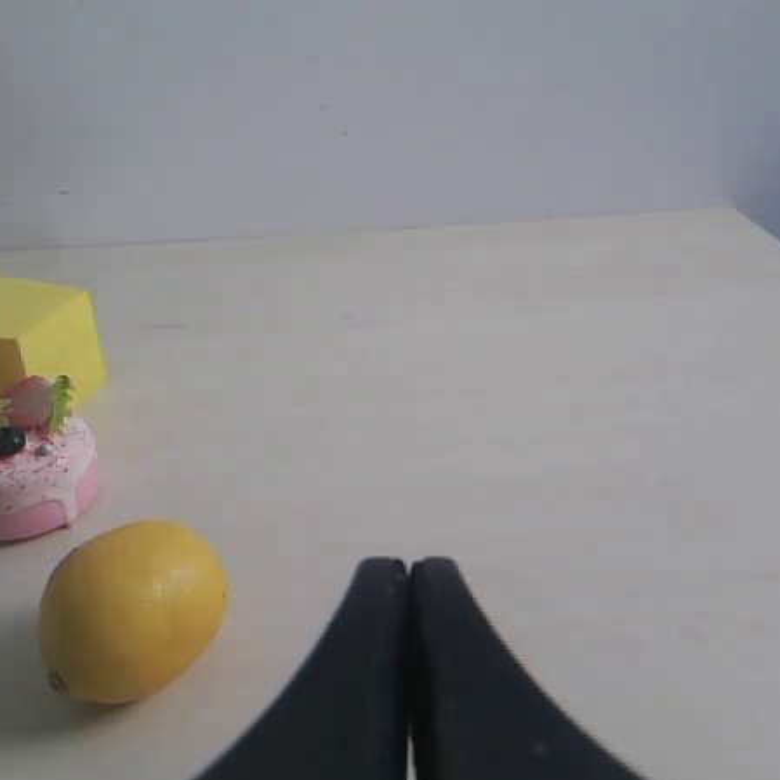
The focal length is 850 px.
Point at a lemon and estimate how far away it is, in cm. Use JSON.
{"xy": [134, 608], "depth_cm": 28.4}
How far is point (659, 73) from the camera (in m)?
0.655
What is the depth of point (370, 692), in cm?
8.2
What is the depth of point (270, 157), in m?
0.648
